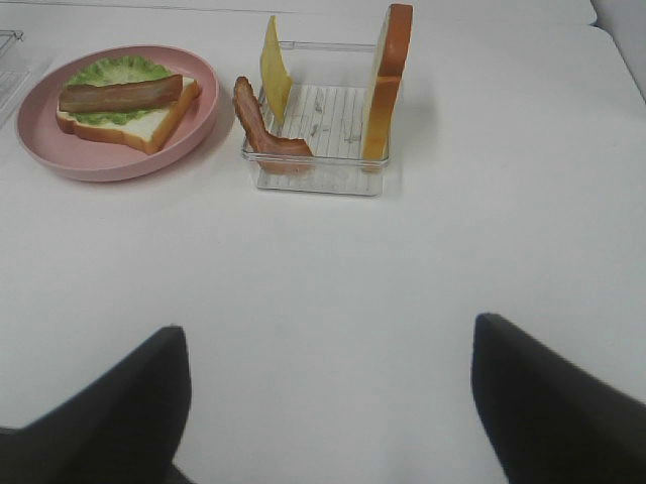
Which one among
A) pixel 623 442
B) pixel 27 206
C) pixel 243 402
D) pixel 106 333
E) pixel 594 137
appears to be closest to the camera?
pixel 623 442

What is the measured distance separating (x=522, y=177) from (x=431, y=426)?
26.1 cm

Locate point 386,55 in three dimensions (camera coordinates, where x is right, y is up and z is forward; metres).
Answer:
(0.051, 0.135, 0.408)

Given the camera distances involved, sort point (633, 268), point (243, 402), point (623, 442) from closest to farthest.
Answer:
1. point (623, 442)
2. point (243, 402)
3. point (633, 268)

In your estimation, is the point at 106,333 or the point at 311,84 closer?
the point at 106,333

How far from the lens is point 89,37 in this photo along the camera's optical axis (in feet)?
2.166

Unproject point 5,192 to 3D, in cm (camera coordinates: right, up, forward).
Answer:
(-30.4, 3.0, 48.8)

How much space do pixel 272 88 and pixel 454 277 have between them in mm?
268

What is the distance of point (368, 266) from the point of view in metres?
0.424

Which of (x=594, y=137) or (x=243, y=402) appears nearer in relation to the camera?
(x=243, y=402)

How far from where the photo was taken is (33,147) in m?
0.499

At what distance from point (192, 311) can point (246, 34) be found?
40.8 centimetres

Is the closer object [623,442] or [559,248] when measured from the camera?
[623,442]

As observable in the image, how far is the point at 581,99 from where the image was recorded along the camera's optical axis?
0.562 meters

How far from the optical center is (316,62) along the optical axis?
57.1 cm

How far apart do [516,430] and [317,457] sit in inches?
10.18

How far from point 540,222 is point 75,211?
1.387 feet

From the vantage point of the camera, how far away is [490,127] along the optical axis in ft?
1.755

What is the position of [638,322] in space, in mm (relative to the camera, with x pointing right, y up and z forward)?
(240, -75, 387)

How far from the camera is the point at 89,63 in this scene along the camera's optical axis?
58.1 centimetres

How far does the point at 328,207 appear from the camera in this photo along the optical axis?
0.468 m

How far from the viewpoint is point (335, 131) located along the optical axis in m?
0.536

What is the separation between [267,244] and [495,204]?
0.693 feet
